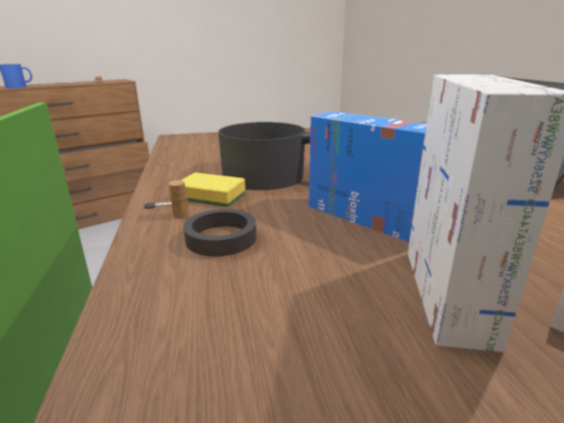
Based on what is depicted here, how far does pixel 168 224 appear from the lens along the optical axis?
573mm

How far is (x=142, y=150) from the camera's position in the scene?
197.5 centimetres

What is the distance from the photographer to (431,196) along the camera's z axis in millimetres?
384

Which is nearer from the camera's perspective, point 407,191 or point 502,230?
point 502,230

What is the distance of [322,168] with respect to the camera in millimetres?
584

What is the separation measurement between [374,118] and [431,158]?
0.173m

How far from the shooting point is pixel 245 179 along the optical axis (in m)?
0.699

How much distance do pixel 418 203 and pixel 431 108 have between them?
107 millimetres

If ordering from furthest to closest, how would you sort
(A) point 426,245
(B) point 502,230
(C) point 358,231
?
(C) point 358,231 > (A) point 426,245 > (B) point 502,230

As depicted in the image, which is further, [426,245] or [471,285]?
[426,245]

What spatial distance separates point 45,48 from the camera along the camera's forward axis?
2.142 m

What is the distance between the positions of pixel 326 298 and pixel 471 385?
153mm

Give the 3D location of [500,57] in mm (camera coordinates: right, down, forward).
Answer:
(1411, -991, 2448)

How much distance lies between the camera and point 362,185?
54.2cm

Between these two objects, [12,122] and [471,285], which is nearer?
[471,285]

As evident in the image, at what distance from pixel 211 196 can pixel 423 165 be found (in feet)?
1.137

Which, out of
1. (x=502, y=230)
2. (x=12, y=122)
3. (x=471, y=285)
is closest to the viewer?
(x=502, y=230)

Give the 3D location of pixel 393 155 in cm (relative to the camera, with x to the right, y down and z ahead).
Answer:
(14.5, -7.3, 49.4)

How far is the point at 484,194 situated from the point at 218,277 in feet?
0.953

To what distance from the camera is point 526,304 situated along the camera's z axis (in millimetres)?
393

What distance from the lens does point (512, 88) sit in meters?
0.277

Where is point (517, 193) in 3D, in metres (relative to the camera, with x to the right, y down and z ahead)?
(0.171, -0.013, 0.275)

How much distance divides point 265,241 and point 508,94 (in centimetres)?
34.3
